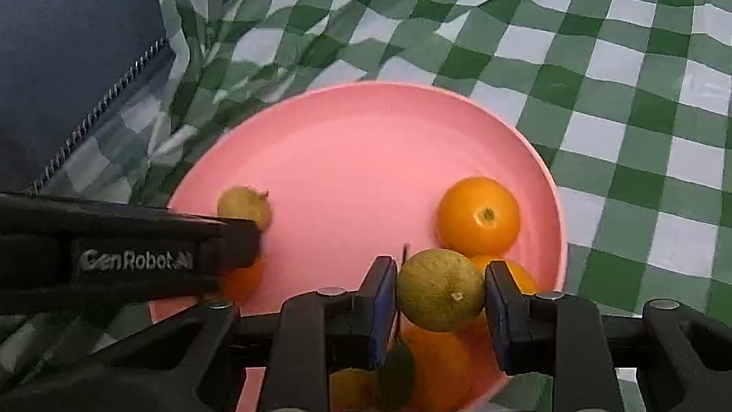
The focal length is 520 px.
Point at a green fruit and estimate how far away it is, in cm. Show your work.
Pixel: (441, 289)
Edges: (440, 248), (440, 333)
Span in the image = 333 - 248 = 85 px
Actual span ≈ 2.3 cm
Depth = focal length * actual span / span in the image = 520 * 2.3 / 85 = 14.1 cm
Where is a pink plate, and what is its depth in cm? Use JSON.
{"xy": [337, 150], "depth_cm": 28.4}
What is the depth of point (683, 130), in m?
0.281
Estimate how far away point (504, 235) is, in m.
0.219
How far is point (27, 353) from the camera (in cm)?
19.8
